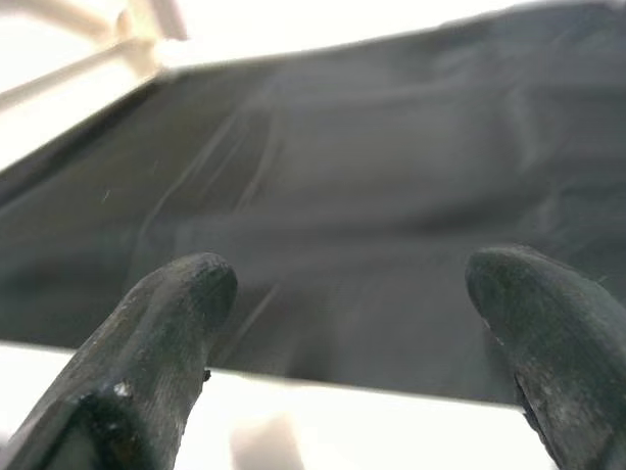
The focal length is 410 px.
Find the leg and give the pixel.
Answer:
(384,328)

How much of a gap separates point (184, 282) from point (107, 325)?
16mm

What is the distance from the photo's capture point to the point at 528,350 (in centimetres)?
7.8

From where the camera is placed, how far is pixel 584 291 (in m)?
0.070

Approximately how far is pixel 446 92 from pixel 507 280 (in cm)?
24.5

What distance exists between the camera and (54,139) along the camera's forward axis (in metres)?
0.385

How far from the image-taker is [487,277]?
0.306 feet

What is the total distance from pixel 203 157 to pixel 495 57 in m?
0.249

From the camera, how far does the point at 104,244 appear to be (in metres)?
0.208

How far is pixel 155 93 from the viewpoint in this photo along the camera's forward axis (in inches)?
18.12

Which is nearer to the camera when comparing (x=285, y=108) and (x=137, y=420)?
(x=137, y=420)

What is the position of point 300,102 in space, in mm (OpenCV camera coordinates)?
(-10, -110, 340)

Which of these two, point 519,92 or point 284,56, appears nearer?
point 519,92

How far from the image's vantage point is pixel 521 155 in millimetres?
207

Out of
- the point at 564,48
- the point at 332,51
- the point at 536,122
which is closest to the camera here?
the point at 536,122

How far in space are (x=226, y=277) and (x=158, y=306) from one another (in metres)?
0.025

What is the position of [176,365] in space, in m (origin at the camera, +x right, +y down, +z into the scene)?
(-0.023, 0.022, 0.071)

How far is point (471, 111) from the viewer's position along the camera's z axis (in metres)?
0.261
